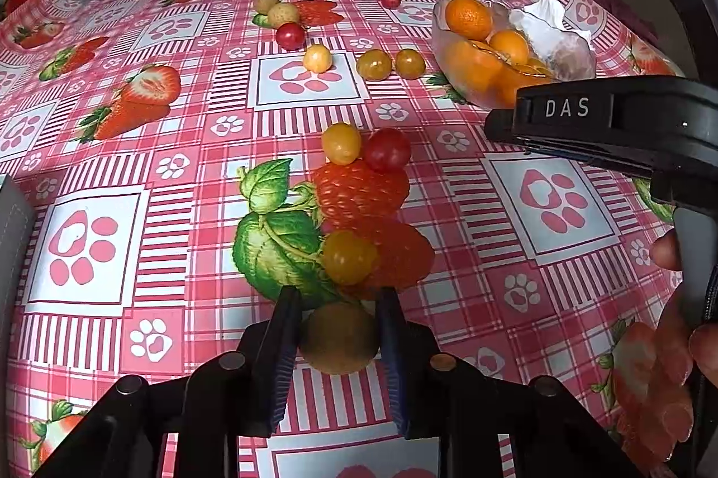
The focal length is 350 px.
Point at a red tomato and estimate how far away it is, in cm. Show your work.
Location: (386, 152)
Edges: (370, 167), (403, 135)
Span in the image = sqrt((403 - 370)**2 + (167 - 135)**2) = 46 px
True span ~ 2.2 cm
Depth = focal length * true span / span in the image = 350 * 2.2 / 46 = 16.7 cm
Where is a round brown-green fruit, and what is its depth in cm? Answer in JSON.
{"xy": [340, 339], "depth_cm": 10.4}
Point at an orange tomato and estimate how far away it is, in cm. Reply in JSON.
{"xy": [470, 19], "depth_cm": 19.9}
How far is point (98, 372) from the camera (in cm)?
10.4
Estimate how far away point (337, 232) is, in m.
0.133
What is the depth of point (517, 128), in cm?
10.2
